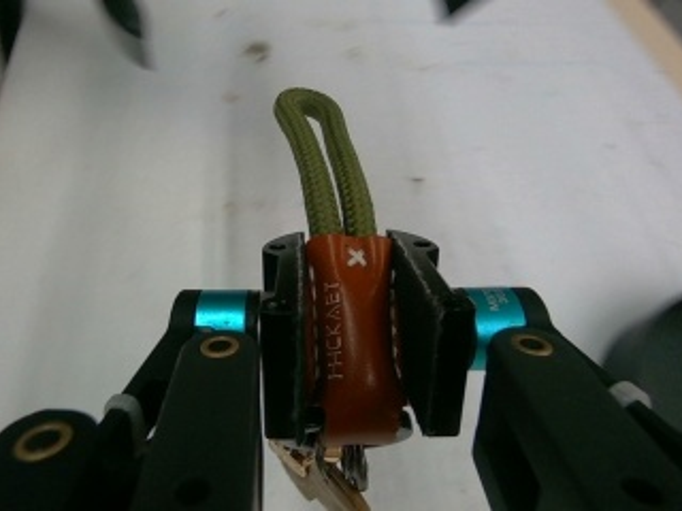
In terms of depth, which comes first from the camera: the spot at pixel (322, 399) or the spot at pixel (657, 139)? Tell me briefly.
The spot at pixel (322, 399), by the look of it.

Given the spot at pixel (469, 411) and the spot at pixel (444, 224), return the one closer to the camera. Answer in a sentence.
The closer one is the spot at pixel (469, 411).

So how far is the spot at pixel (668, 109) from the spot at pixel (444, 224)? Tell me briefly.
Somewhere around 0.247 metres.

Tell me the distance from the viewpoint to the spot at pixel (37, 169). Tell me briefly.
0.255 metres from the camera.

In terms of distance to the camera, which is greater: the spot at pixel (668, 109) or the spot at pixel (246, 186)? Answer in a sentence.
The farther one is the spot at pixel (668, 109).

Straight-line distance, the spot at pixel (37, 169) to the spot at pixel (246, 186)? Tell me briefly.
Straight line: 0.123 metres.

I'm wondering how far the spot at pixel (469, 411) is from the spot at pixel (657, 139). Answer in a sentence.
The distance is about 0.278 metres.

